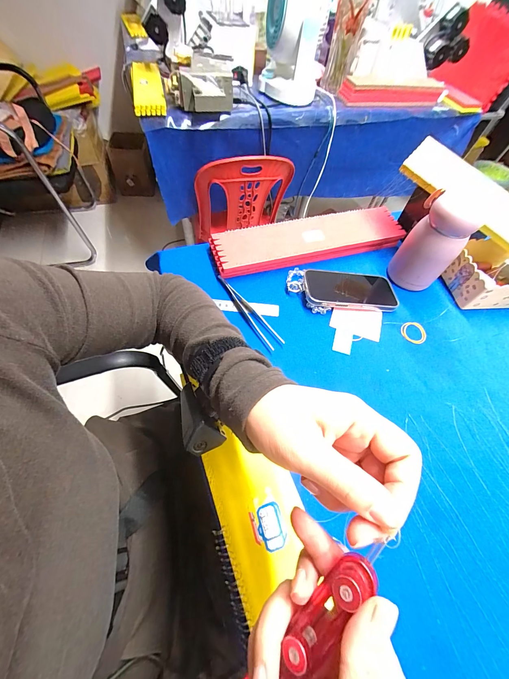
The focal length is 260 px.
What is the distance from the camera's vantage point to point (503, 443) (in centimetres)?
33.3

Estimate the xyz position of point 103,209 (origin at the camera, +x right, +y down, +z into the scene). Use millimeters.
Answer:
(-1029, -885, 1791)

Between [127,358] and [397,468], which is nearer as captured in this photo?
[397,468]

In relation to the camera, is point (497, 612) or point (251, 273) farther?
point (251, 273)

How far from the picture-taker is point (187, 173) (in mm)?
899

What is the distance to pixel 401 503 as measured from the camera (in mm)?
137

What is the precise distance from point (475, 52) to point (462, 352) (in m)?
1.434

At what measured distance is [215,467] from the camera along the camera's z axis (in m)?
0.278

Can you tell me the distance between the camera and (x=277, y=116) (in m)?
0.835

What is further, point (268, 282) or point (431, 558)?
point (268, 282)

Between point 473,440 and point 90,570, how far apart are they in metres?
0.431

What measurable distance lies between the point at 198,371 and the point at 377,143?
3.897ft

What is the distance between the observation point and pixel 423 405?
353 mm

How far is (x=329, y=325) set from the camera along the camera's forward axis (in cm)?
40.8

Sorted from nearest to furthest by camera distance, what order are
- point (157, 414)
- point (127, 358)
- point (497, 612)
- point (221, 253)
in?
1. point (497, 612)
2. point (221, 253)
3. point (127, 358)
4. point (157, 414)

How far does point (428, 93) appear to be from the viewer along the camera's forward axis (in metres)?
0.935

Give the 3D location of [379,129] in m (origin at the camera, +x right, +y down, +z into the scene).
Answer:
(0.450, -0.752, 0.946)

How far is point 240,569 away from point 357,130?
123.5 cm

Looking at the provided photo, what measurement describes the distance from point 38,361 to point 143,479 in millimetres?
278

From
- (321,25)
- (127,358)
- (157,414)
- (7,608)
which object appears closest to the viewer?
(7,608)

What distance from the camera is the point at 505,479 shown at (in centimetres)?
31.2

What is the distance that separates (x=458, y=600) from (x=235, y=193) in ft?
3.398

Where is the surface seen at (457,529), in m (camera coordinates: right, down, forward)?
(0.217, 0.203, 0.282)
